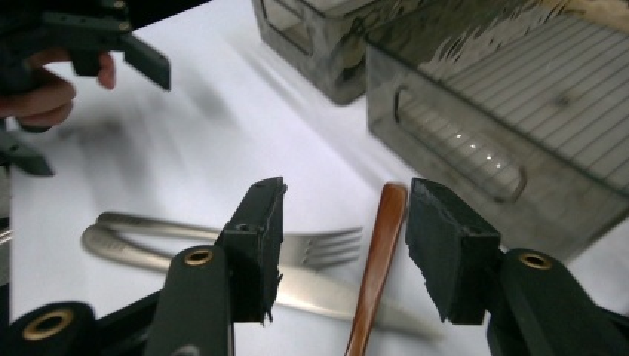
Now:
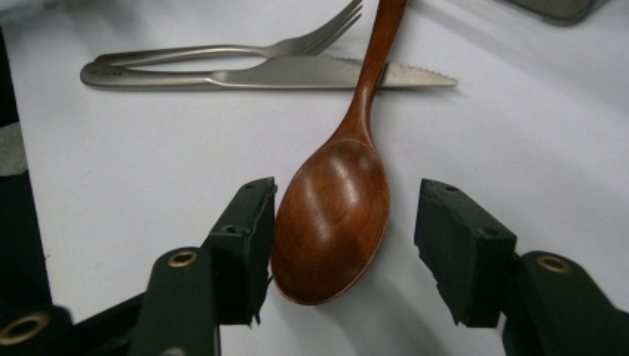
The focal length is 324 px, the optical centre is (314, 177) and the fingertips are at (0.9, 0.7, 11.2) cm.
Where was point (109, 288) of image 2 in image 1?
out of view
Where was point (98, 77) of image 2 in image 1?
[100, 245]
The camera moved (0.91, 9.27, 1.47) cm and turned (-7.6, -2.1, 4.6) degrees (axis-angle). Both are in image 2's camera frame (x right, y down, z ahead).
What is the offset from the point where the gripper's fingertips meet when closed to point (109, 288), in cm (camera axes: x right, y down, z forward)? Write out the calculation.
In image 1: out of view, so can't triangulate
Depth by eye ≈ 13.7 cm
Right of the camera = (x − centre x) × depth / focal length = (109 − 314) × 13.7 / 324 = -8.7 cm
Down from the camera = (y − centre y) × depth / focal length = (288 − 177) × 13.7 / 324 = 4.7 cm
From the fingertips = (right, down, depth) − fingertips = (-8.7, 4.7, 13.7) − (0.9, 0.7, 11.2) = (-9.6, 4.0, 2.5) cm
Between the fingers? no
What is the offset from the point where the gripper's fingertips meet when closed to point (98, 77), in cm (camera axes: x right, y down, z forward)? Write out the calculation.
In image 1: (100, 245)
Lens distortion: small
Without the rotation = (100, 245) rotated by (7.6, 2.1, -4.6) degrees = (125, 216)
Disparity in y = 216 − 77 = 139 px
Pixels from centre = 216 − 177 = 39 px
Depth = (focal length × move down − pixels from centre × move ahead) / disparity = (324 × 9.27 − 39 × 1.47) / 139 = (3003.48 − 57.33) / 139 = 2946.15 / 139 = 21.2 cm
Right of the camera ≈ -14.3 cm
Down from the camera ≈ -6.6 cm
From the fingertips = (right, down, depth) − fingertips = (-14.3, -6.6, 21.2) − (0.9, 0.7, 11.2) = (-15.2, -7.3, 10.0) cm
Between the fingers? no
